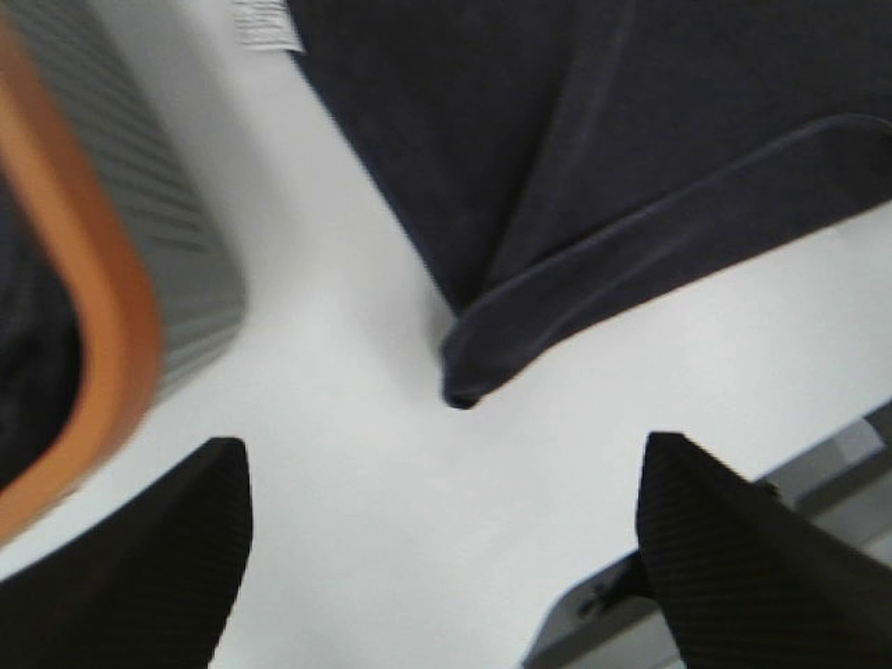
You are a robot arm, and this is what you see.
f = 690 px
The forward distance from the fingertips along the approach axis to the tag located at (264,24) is 28.1cm.
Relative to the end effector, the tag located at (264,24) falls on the left.
